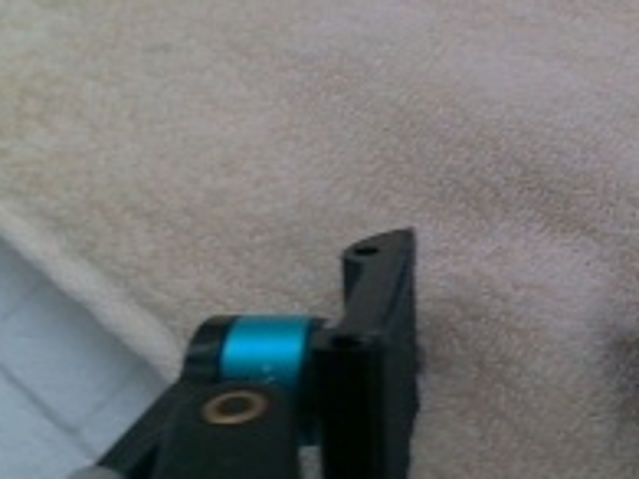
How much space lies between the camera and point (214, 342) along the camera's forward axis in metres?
0.082

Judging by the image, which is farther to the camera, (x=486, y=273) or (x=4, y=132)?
(x=4, y=132)

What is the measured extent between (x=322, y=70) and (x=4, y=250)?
0.064 metres

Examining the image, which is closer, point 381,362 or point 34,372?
point 381,362

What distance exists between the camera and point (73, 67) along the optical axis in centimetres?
13.5

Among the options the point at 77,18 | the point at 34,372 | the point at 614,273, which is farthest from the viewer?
the point at 77,18

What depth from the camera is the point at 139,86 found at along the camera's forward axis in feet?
0.429

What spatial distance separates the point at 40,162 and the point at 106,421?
0.043 m

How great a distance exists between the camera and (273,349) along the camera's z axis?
80 millimetres

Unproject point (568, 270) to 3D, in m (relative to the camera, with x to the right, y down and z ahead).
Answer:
(0.036, 0.004, 0.097)

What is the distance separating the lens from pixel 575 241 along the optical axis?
10.0cm

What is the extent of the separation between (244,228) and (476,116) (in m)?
0.043

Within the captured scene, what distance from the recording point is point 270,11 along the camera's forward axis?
0.492 feet

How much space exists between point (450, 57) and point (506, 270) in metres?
0.057

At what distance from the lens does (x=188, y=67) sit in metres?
0.133

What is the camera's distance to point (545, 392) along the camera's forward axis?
0.090 meters

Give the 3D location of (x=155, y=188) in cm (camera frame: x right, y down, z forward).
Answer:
(-2.4, -0.8, 11.4)

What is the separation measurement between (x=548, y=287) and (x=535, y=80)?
0.179ft

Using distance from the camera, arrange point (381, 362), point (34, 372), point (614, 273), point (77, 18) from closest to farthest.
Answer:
point (381, 362)
point (614, 273)
point (34, 372)
point (77, 18)

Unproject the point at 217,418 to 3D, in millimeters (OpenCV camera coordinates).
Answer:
(-9, 17, 69)

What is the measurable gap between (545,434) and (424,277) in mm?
29

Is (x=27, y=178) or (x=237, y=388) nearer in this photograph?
(x=237, y=388)

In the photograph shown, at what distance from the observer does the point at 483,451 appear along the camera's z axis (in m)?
0.094
